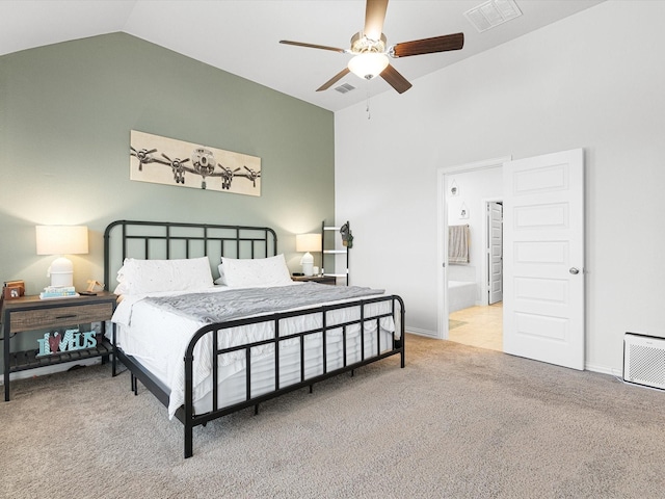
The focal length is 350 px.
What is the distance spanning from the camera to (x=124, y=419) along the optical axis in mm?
2418

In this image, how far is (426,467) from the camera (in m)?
1.88

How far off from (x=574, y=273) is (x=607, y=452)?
5.94 feet

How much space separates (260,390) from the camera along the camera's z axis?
7.79 ft

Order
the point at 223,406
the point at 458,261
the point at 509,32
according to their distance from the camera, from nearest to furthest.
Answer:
the point at 223,406, the point at 509,32, the point at 458,261

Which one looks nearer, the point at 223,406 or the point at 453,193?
the point at 223,406

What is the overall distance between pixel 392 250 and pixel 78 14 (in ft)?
13.8

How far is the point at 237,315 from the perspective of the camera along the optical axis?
90.6 inches

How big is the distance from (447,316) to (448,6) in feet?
11.2

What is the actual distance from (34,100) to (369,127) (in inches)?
157

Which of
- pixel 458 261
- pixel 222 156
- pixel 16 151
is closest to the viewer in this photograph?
pixel 16 151

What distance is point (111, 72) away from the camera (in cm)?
367

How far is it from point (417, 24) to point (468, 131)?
1.37 metres

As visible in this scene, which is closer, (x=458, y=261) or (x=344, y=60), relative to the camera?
(x=344, y=60)

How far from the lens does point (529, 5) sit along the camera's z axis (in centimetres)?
328

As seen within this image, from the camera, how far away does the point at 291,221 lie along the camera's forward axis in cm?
535

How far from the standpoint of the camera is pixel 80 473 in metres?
1.83

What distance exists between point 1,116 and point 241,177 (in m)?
2.35

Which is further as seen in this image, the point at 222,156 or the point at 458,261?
the point at 458,261

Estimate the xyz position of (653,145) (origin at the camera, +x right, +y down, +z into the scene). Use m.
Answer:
(2.76, -0.90, 3.04)

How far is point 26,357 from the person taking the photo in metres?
3.01

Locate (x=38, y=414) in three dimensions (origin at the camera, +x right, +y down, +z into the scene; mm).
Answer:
(-2077, 1165, 2498)

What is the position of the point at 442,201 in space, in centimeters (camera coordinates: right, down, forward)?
(141, -62, 455)
